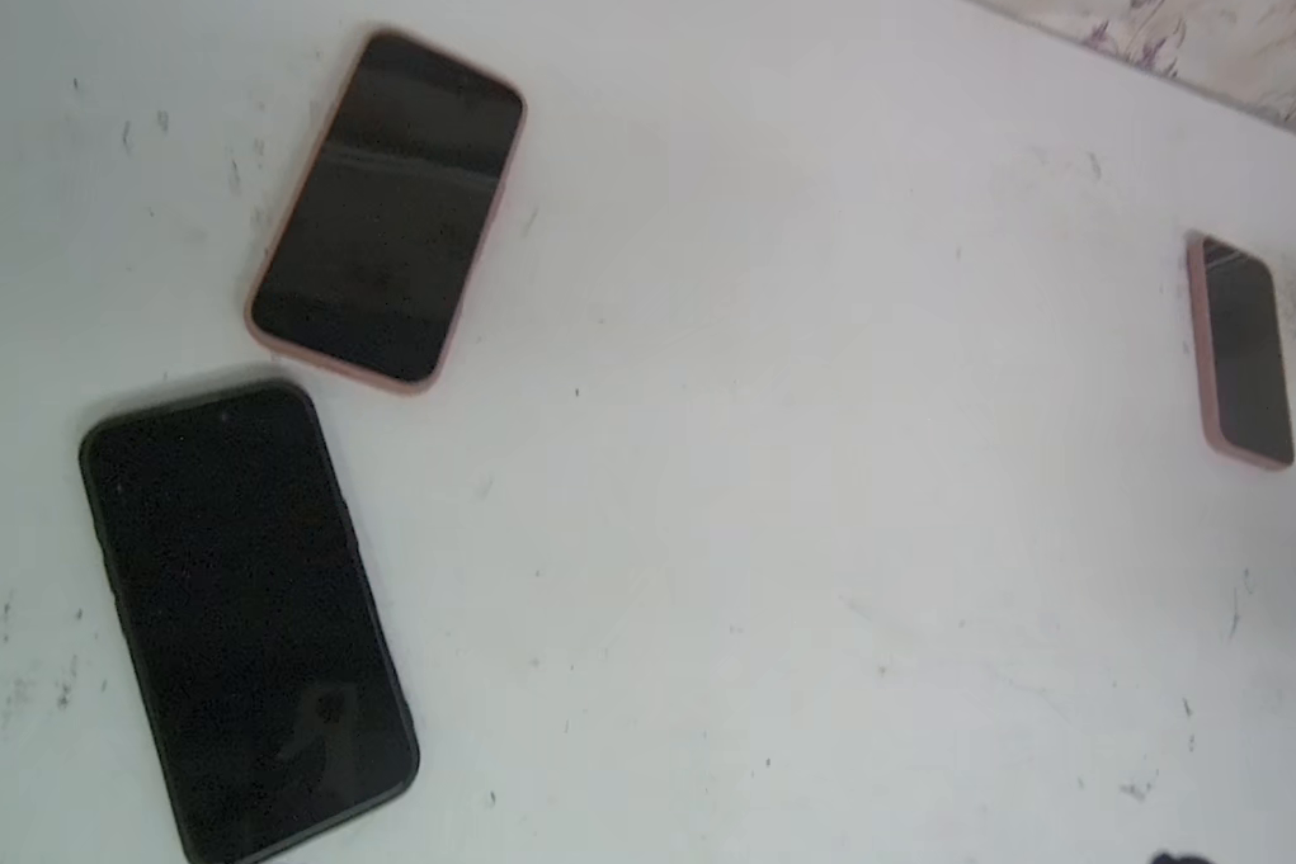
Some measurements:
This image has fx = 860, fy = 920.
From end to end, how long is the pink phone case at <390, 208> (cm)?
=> approx. 14.4cm
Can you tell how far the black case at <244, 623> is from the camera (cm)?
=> approx. 29.7cm
